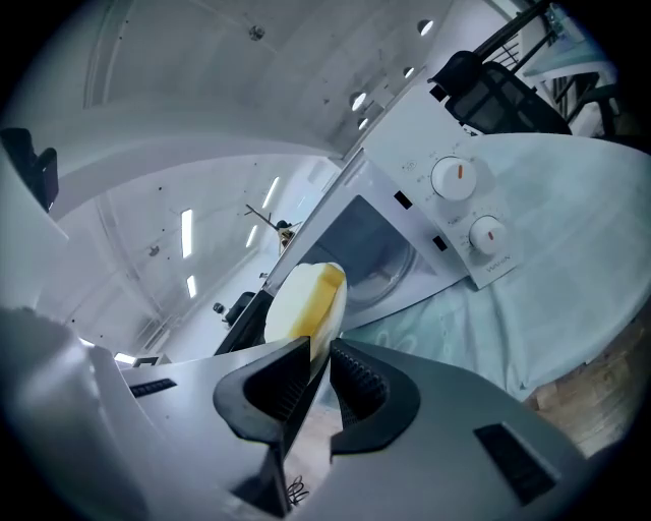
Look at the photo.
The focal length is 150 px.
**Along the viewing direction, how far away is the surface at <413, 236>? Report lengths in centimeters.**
approx. 17.5 cm

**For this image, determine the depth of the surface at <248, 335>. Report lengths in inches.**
approx. 11.3 in

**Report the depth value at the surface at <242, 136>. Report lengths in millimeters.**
approx. 1193 mm

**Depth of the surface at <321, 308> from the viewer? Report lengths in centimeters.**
approx. 11.5 cm

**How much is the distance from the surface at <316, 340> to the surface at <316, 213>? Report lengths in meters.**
approx. 0.147 m

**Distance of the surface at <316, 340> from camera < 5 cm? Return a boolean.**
false

